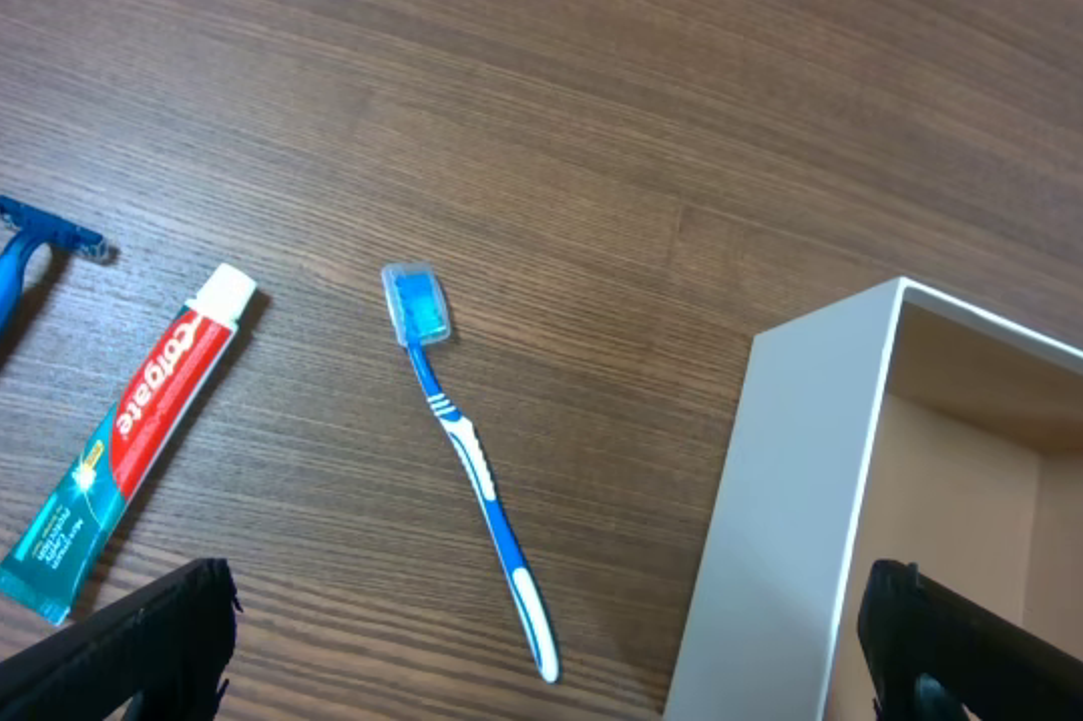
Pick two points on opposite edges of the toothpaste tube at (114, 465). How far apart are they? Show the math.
Physical size ≈ 14.4 cm
Edge pixels: (23, 603), (243, 274)
Size in pixels = √((243 − 23)² + (603 − 274)²) = 396 px
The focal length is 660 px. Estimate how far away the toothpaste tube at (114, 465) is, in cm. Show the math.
Distance from the camera = focal length × physical size / size in pixels = 660 × 14.4 / 396 = 24.0 cm
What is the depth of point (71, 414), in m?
0.256
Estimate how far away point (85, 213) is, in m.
0.271
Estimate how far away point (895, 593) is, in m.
0.086
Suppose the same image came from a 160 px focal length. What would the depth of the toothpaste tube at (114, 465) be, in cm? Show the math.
Distance from the camera = focal length × physical size / size in pixels = 160 × 14.4 / 396 = 5.8 cm
